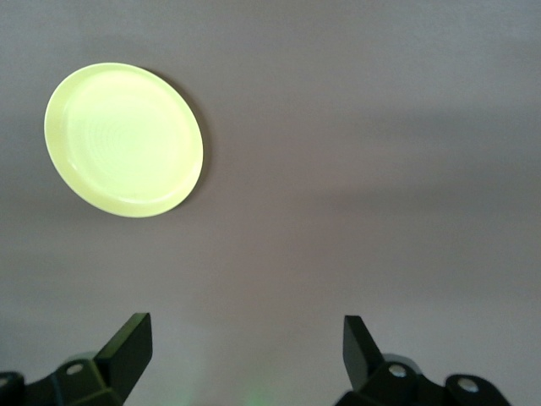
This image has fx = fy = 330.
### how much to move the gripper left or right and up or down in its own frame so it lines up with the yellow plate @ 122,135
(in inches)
Move the gripper 6.7 in to the left and 4.6 in up.

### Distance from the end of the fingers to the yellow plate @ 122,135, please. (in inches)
Close to 12.8 in.

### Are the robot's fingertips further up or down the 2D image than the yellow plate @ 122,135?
The robot's fingertips are further down in the 2D image.

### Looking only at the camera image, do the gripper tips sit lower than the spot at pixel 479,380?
No.

